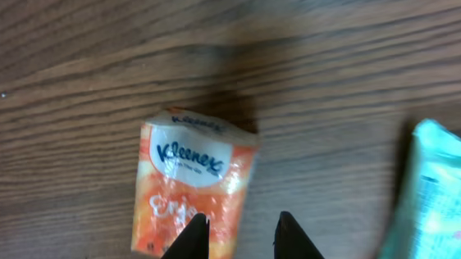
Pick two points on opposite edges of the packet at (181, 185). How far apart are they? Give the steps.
Real size ~ 5.1 cm
Edge pixels: (137, 175), (243, 201)
Size in pixels = sqrt((243 - 137)**2 + (201 - 175)**2) = 109 px
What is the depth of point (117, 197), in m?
0.163
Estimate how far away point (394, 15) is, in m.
0.115
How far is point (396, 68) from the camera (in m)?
0.121
